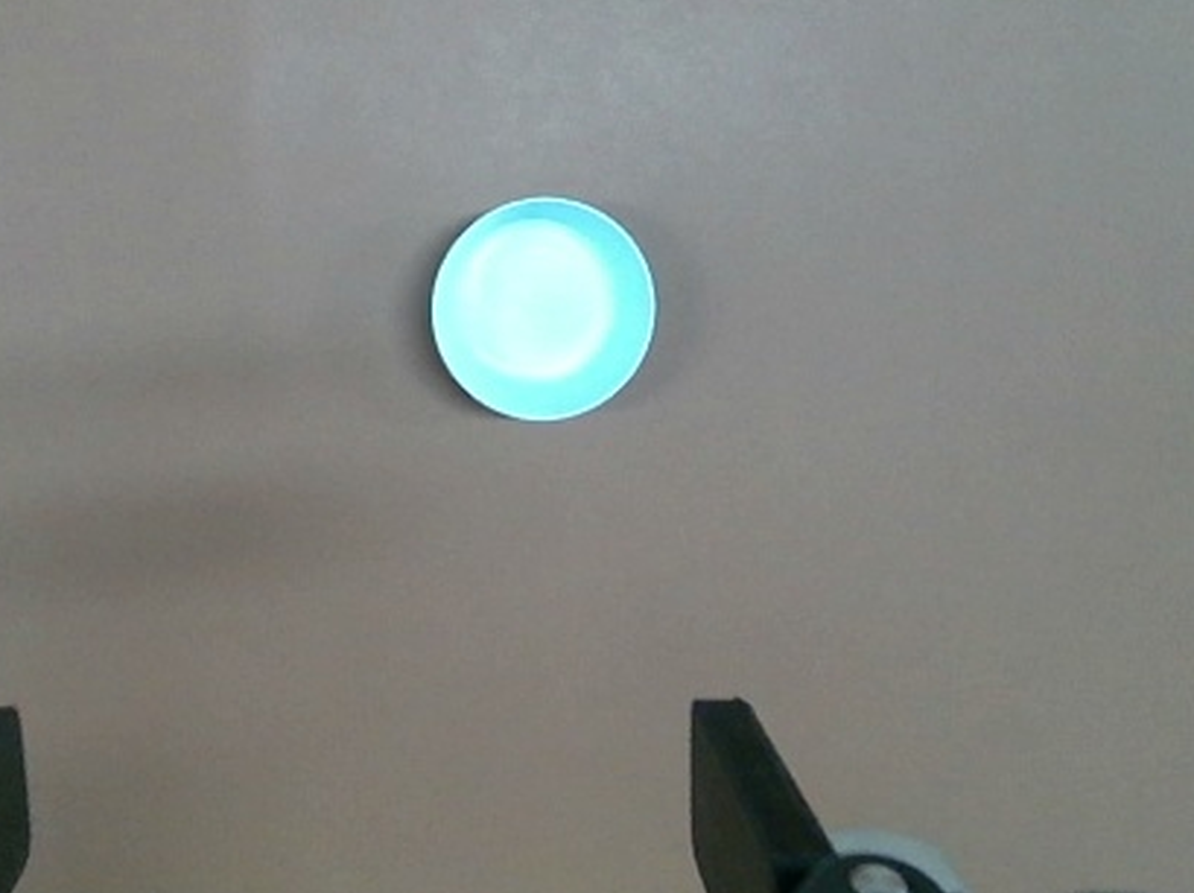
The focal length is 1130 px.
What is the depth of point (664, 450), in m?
0.665
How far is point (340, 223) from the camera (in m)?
0.643
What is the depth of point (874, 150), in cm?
64.6
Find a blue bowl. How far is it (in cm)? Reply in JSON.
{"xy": [547, 284], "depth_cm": 64.4}
